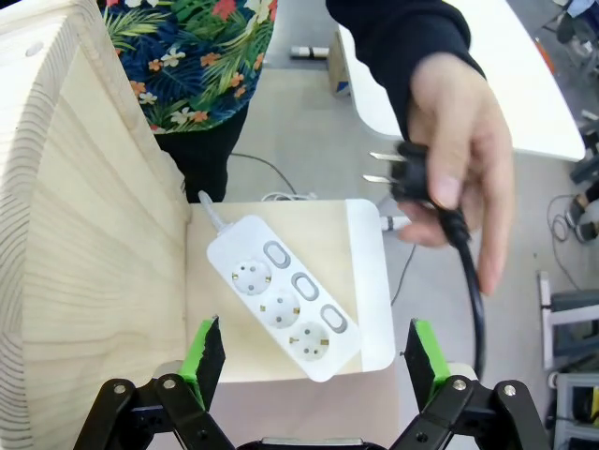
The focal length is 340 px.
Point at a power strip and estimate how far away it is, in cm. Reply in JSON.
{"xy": [284, 295], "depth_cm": 32.2}
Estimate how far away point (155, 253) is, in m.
0.25
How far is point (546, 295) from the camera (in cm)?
144.5
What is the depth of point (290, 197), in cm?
135.4
